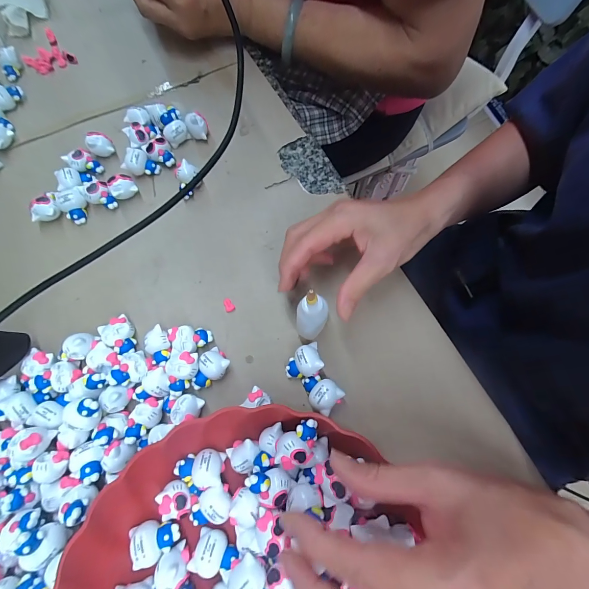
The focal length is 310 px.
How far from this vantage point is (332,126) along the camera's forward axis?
45.9cm

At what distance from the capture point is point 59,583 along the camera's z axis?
0.622 ft

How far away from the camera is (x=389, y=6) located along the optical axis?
1.020 feet

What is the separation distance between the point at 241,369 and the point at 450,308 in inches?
10.06

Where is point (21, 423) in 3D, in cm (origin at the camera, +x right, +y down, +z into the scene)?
(-21.9, 10.4, 25.0)

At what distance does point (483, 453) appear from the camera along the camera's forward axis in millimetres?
252

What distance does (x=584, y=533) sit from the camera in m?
0.152

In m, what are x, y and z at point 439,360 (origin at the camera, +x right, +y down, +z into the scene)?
(0.129, 0.059, 0.278)

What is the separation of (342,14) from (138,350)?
410 mm

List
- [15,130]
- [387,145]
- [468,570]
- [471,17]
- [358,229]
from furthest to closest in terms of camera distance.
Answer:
[387,145] → [15,130] → [471,17] → [358,229] → [468,570]

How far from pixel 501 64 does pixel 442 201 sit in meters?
0.547

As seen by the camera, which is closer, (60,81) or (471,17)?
(471,17)

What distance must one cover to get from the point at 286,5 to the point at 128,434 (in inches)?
17.78

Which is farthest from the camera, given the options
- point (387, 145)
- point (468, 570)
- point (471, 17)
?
point (387, 145)

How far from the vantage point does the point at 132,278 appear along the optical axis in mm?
303

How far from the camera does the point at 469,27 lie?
30.7 cm

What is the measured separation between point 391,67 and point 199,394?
1.250 feet

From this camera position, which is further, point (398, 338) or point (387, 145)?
point (387, 145)

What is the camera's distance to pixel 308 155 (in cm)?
34.3

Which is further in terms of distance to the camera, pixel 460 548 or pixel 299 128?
pixel 299 128

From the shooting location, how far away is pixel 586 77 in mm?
238

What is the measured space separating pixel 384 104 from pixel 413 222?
0.300 meters

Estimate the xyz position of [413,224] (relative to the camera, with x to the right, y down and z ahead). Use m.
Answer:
(0.093, -0.055, 0.243)
